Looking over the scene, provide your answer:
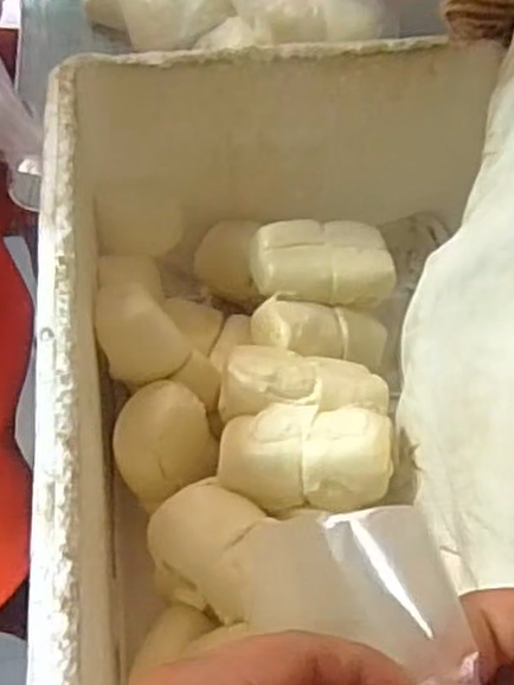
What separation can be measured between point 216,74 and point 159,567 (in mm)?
343

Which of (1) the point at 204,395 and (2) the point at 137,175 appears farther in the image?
(2) the point at 137,175

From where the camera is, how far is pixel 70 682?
31.4 cm

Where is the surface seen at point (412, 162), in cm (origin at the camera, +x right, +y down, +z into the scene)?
(12.3, -14.1, 65.0)

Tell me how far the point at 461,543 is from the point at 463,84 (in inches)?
13.35

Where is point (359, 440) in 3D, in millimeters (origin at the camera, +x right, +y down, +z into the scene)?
(61, 59, 488)

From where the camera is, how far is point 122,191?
629mm

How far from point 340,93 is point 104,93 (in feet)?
0.571

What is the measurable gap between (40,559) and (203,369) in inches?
9.07

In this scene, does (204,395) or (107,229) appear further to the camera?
(107,229)

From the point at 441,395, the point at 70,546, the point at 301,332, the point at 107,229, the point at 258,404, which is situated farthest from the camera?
the point at 107,229

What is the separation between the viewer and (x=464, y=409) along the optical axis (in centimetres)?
45.0

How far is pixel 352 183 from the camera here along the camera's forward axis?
66.5 centimetres

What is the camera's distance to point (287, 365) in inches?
21.32

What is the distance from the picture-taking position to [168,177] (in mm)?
630

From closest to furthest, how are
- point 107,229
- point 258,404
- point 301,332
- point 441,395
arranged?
1. point 441,395
2. point 258,404
3. point 301,332
4. point 107,229

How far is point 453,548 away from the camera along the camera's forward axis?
18.43 inches

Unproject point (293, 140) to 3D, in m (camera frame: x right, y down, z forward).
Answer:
(0.028, -0.156, 0.636)

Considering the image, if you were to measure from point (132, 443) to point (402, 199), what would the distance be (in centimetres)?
31.1

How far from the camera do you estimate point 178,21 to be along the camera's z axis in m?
0.786

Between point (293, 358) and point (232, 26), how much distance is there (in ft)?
1.258

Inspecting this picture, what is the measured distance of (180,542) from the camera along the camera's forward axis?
0.486 metres

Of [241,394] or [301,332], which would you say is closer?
[241,394]
